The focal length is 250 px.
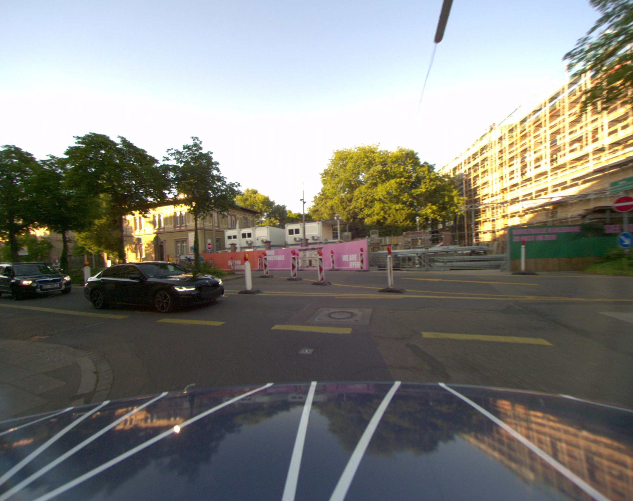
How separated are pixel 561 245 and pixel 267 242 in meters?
27.9

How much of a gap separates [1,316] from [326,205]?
141 feet

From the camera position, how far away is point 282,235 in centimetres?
3815

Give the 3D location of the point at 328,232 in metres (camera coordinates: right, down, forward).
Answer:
(1.48, -2.25, 31.91)

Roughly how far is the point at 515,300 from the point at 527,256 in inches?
255

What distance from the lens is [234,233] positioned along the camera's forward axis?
119 ft

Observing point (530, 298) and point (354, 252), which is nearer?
point (530, 298)

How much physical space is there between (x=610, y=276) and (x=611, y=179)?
24475 millimetres

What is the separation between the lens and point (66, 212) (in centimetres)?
1824

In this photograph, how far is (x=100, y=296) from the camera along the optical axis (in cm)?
762

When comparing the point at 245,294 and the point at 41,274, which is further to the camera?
the point at 41,274

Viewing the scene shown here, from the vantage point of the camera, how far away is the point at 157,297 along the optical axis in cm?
674

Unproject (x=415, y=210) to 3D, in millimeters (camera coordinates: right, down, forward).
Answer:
(18225, -7386, 46167)

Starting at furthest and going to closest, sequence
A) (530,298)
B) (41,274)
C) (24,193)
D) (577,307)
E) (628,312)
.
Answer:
1. (24,193)
2. (41,274)
3. (530,298)
4. (577,307)
5. (628,312)

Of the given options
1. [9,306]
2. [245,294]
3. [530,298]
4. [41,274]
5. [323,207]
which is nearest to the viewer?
[530,298]

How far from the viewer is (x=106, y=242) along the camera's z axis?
40.4 metres

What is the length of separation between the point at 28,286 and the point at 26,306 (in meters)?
1.71

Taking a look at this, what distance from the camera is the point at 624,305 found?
5.65 meters

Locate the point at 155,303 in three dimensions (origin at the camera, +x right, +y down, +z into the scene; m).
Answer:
(-4.59, 1.52, 6.98)

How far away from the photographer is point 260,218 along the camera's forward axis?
6739 cm

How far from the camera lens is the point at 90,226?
1969 cm

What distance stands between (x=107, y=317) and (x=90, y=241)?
42448mm

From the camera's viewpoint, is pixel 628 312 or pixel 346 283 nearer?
pixel 628 312
